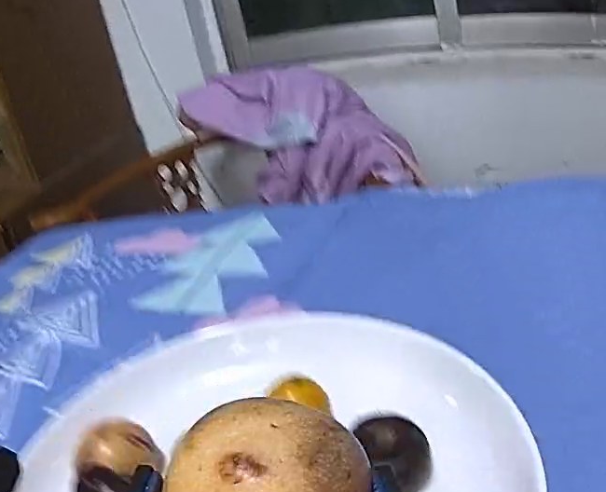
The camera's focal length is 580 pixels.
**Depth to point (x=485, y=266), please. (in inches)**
~16.0in

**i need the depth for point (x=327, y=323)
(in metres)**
~0.331m

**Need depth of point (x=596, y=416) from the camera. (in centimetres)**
~26.8cm

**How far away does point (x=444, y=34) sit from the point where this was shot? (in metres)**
~1.285m

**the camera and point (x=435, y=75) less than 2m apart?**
yep

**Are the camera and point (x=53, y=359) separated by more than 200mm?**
yep

